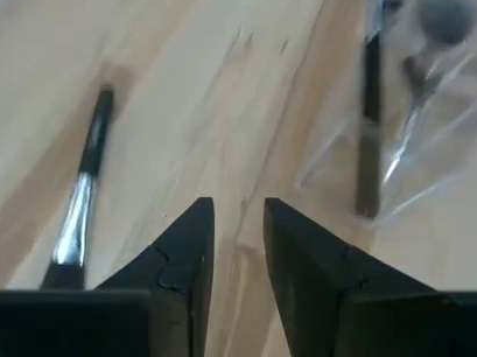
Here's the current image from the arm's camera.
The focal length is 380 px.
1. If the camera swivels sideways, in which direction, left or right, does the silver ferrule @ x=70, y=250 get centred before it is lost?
left
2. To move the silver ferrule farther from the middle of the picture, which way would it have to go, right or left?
left
